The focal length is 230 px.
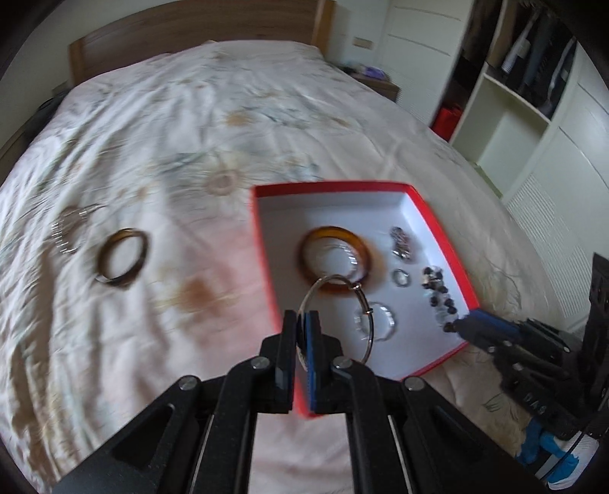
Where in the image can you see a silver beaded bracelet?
[64,231]

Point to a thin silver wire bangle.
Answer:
(365, 304)

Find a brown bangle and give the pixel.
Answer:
(102, 266)

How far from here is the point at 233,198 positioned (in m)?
0.262

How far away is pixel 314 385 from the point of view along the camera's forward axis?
2.77 inches

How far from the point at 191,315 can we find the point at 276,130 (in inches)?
13.16

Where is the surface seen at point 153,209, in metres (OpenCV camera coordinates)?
(-0.174, -0.055, 0.232)

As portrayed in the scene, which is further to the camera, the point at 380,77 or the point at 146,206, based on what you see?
the point at 380,77

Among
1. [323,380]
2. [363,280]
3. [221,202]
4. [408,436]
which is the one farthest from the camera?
[221,202]

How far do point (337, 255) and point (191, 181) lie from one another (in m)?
0.208

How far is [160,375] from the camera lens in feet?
0.499

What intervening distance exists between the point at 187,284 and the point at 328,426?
0.175 meters

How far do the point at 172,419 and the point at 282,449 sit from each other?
140 mm

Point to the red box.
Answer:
(263, 243)

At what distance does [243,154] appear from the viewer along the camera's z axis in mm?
311

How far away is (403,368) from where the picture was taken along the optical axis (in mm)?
184

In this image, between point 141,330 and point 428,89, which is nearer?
point 141,330

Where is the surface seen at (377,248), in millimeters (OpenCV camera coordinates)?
(84, -8, 251)

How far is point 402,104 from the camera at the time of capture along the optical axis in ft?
4.428

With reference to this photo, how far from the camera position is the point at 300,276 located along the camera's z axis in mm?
215

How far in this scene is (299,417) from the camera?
0.505 ft
